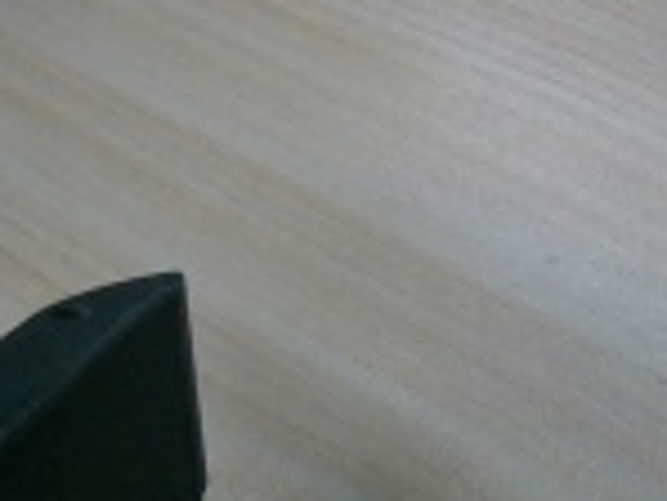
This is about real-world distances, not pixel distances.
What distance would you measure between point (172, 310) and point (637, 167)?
68 millimetres

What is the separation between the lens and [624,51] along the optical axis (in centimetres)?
13.6

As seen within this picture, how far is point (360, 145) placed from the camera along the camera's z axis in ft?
0.460

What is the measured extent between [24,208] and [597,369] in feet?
0.282

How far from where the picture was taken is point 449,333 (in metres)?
0.119

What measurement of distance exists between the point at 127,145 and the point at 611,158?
7.1 cm

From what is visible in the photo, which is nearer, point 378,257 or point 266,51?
point 378,257

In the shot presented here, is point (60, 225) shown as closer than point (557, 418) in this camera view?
No

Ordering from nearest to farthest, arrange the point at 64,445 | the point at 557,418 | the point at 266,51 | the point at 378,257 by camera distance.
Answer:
the point at 64,445
the point at 557,418
the point at 378,257
the point at 266,51

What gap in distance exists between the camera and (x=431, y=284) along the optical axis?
124mm

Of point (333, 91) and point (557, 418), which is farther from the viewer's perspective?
point (333, 91)

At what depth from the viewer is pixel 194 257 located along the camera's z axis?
138 mm

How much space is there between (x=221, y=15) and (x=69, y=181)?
0.036 m

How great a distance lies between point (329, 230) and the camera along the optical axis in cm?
13.4

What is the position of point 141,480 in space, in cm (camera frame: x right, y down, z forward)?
(-1.4, 1.8, 8.1)

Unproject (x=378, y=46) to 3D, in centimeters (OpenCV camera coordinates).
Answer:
(0.7, -3.1, 15.0)

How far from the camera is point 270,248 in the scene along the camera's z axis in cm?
13.5

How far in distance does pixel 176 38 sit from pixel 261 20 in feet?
0.045

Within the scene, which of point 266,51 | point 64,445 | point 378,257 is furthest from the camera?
point 266,51

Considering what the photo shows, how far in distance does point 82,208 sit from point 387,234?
0.148 ft

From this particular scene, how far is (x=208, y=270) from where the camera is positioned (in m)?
0.136

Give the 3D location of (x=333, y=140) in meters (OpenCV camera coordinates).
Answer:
(0.001, -0.016, 0.142)

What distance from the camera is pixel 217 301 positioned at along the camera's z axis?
5.22 inches
